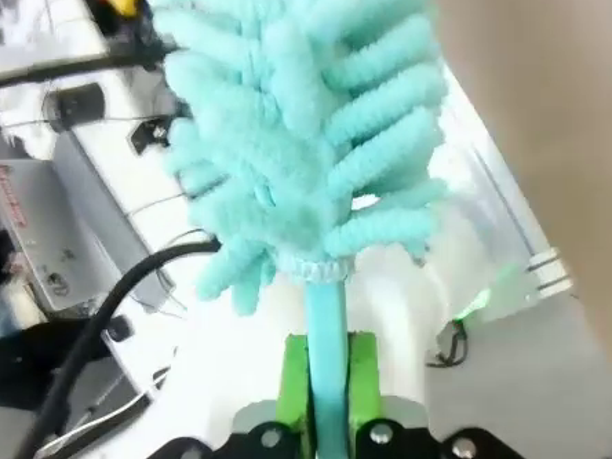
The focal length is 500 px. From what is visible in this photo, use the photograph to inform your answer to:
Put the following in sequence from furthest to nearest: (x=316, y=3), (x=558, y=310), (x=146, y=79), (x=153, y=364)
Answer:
(x=558, y=310)
(x=153, y=364)
(x=146, y=79)
(x=316, y=3)

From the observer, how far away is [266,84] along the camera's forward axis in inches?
3.98

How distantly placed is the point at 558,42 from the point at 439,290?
0.908 feet

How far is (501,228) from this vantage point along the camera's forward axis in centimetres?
60.8

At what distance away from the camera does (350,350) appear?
0.128 metres

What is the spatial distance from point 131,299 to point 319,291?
0.985 metres

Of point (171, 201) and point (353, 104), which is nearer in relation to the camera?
point (353, 104)

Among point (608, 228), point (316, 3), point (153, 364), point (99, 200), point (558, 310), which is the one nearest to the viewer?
point (316, 3)

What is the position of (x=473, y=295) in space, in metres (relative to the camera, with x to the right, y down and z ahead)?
(0.210, 0.083, 0.600)

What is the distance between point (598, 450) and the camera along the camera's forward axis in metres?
1.347

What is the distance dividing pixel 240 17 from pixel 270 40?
0.013m

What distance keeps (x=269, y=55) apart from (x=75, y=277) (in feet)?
3.203

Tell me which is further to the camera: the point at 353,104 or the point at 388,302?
the point at 388,302

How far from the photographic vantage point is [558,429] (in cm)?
142.3

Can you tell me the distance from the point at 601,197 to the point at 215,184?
41.8 centimetres

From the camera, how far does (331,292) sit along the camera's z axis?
113 millimetres

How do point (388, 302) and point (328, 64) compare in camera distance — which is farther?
point (388, 302)

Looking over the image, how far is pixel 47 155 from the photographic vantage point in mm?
1037

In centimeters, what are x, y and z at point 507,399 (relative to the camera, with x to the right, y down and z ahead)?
(67.0, 56.7, 150.8)

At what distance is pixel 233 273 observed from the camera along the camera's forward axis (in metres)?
0.120

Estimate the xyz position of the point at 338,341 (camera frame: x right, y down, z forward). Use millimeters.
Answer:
(8, 26, 116)

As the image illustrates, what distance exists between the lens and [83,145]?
93.9 centimetres

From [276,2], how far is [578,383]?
159.4cm
